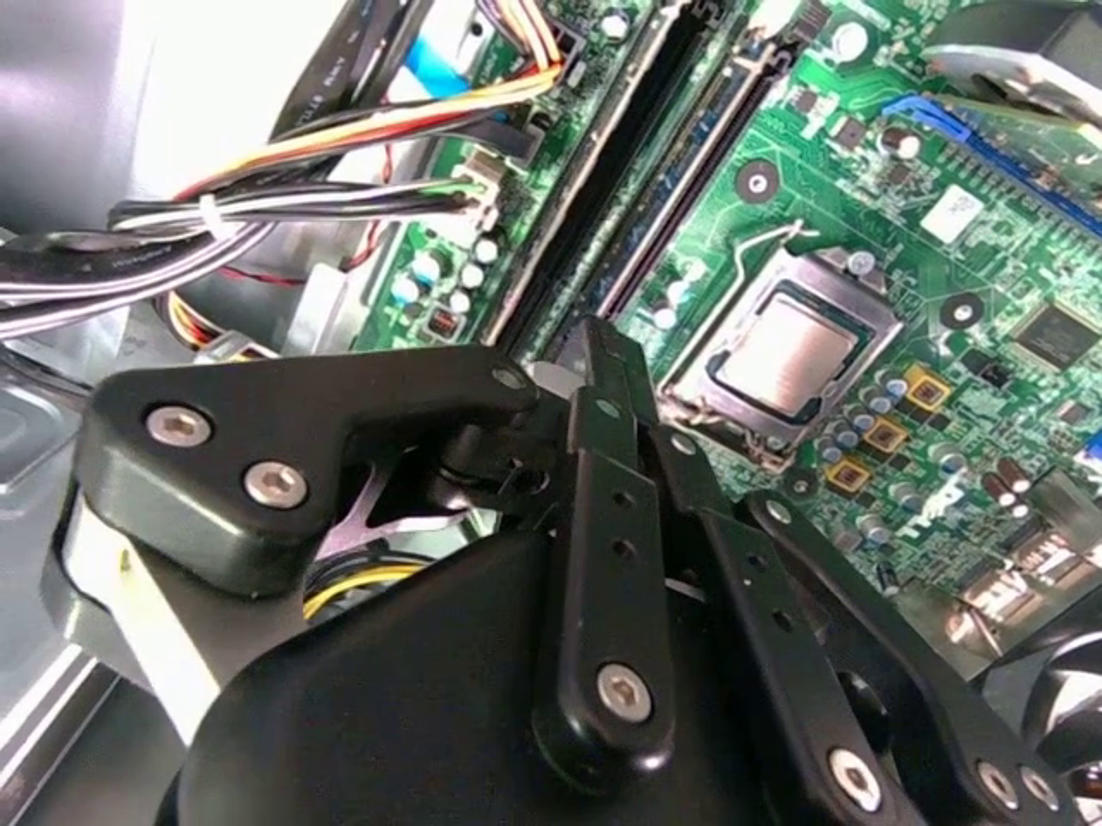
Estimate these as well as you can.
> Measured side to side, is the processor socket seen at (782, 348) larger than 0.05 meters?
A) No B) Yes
B
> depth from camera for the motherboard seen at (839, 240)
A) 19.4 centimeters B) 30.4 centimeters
A
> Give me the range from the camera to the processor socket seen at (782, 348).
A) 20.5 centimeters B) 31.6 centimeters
A
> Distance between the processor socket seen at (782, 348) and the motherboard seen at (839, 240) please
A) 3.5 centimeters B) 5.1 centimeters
A
